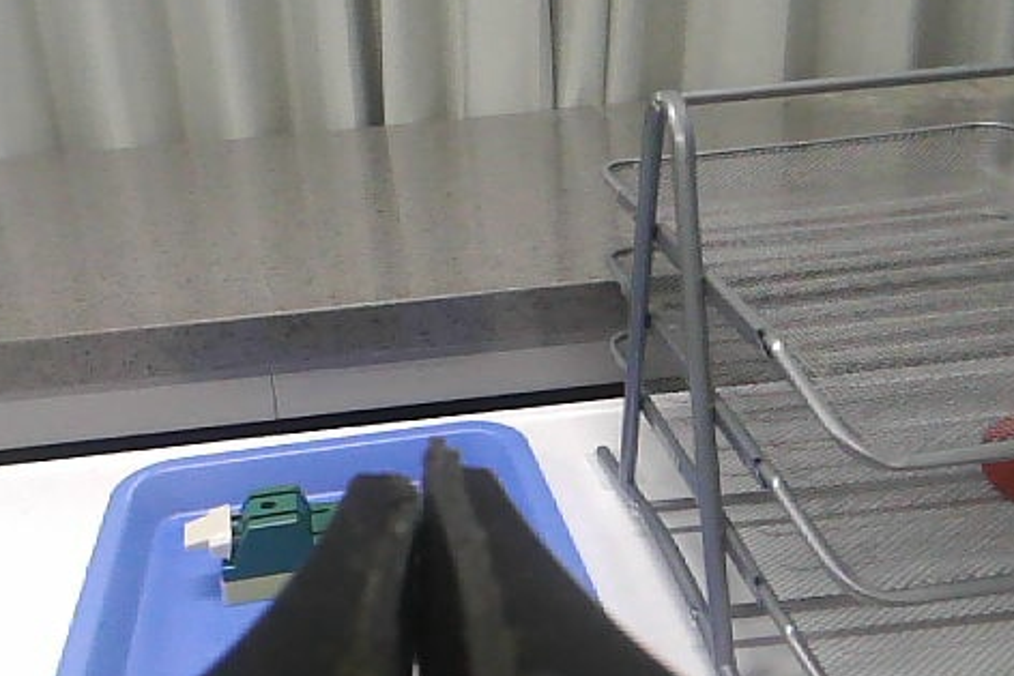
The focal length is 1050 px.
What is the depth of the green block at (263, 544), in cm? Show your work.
Real span ≈ 5.6 cm
Endpoints: (241, 580), (298, 492)
Span in pixels = sqrt((298 - 241)^2 + (580 - 492)^2) = 105 px
Distance from the camera = focal length * real span / span in pixels = 1050 * 5.6 / 105 = 56.0 cm
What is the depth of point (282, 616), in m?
0.087
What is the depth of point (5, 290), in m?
0.825
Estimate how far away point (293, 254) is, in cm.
85.8
